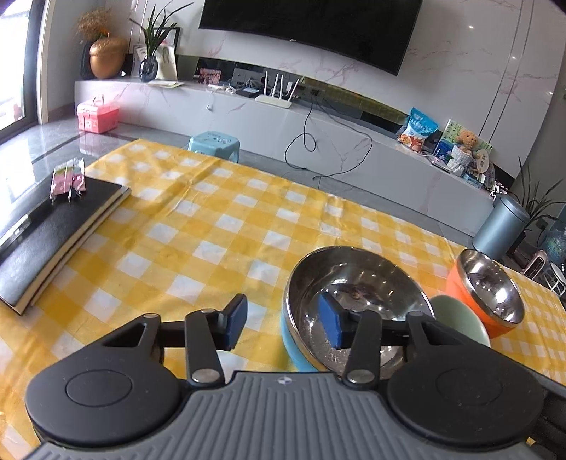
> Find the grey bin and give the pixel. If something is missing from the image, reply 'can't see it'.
x=502, y=226
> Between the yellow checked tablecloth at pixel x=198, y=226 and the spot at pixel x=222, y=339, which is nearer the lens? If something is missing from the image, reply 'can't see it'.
the spot at pixel x=222, y=339
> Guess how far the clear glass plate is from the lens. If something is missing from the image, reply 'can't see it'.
can't see it
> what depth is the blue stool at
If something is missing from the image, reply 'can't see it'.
1.103 m
